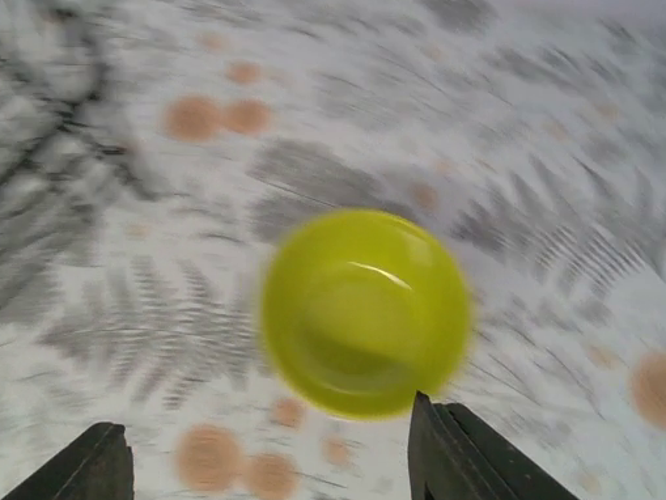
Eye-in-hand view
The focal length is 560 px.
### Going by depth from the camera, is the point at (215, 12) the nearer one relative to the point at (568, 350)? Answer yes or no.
no

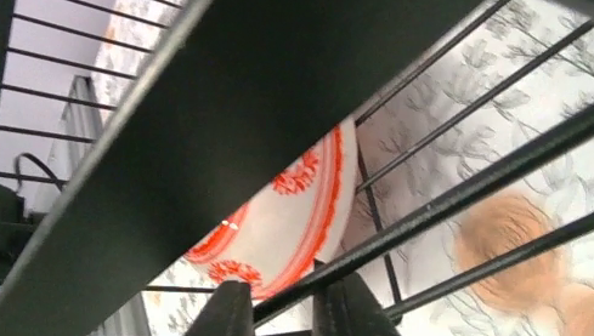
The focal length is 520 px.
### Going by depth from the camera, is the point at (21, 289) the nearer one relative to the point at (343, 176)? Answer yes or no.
yes

